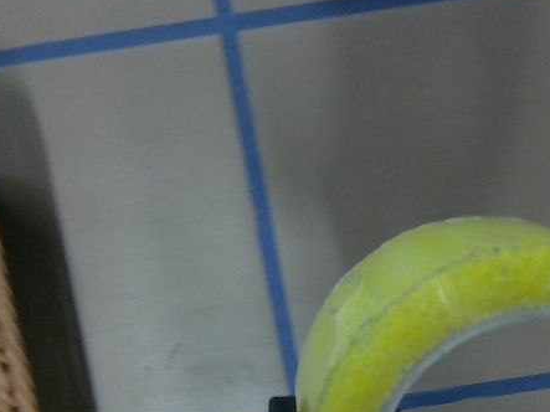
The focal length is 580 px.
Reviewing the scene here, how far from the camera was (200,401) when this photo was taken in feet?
1.14

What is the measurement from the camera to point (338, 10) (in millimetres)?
332

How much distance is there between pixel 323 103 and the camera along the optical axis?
1.099 ft

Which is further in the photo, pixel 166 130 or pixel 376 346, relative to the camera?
pixel 166 130

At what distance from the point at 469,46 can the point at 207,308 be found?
21.6cm

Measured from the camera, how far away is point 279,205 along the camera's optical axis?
339mm

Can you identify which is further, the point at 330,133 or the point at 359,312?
the point at 330,133

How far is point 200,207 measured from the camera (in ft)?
1.11

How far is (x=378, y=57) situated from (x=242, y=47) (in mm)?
78

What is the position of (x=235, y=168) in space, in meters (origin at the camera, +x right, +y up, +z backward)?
(-0.023, 0.022, -0.338)

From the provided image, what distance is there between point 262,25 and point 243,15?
0.47 inches

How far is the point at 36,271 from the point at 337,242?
0.586 ft

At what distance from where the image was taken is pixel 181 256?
0.34m

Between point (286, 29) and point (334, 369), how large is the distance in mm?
248

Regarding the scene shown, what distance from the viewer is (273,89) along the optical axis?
335 mm

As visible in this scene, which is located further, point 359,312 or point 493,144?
point 493,144

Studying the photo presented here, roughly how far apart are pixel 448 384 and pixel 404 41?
0.21 m

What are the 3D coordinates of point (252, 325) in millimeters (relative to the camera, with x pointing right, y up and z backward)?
(-13, -72, -345)

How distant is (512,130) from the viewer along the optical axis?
1.100ft

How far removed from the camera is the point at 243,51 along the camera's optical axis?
33.3 centimetres

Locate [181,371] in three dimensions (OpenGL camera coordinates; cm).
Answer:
(-5.6, -10.1, -34.7)
